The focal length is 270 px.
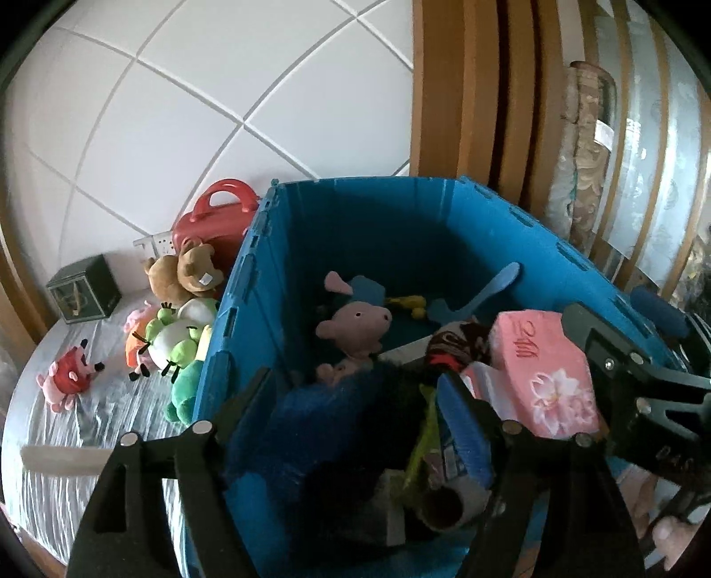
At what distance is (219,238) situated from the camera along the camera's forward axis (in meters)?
0.533

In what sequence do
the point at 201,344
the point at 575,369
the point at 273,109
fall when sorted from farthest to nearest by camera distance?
1. the point at 273,109
2. the point at 201,344
3. the point at 575,369

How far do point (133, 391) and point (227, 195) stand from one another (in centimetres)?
50.2

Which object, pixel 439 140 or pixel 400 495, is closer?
pixel 400 495

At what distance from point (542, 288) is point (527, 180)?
55.7 centimetres

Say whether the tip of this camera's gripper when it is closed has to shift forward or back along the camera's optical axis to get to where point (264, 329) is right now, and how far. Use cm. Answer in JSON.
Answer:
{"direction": "forward", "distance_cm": 9.1}

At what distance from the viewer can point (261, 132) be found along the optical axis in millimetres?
557

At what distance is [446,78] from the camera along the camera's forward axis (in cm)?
46.4

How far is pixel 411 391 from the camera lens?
0.209 meters

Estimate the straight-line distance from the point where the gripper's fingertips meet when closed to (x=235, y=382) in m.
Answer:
0.070

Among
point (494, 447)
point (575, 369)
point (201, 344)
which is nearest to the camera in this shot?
point (494, 447)

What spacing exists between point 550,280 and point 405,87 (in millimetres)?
598

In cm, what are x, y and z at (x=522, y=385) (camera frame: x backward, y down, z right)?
(-16.6, 6.3, 12.3)

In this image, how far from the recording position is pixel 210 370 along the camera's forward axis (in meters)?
0.134

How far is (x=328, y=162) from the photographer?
2.120 ft

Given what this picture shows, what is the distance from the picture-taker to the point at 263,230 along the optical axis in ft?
0.957

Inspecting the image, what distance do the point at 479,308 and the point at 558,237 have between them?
190mm

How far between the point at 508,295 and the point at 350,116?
55.5 cm

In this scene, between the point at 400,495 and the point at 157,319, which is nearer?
the point at 400,495

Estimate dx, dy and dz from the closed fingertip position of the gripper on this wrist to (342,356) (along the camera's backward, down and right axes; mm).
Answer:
(-313, 59, -18)

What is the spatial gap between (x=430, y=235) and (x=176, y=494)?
2.275ft

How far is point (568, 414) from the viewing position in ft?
0.459

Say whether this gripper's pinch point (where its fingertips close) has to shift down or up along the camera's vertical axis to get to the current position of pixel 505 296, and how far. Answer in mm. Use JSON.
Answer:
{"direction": "up", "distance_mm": 40}

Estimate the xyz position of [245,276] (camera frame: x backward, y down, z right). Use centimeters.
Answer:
(-21.1, -1.9, -8.8)

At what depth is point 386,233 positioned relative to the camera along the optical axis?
559 mm

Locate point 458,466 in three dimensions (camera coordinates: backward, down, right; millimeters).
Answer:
(-157, 117, 73)
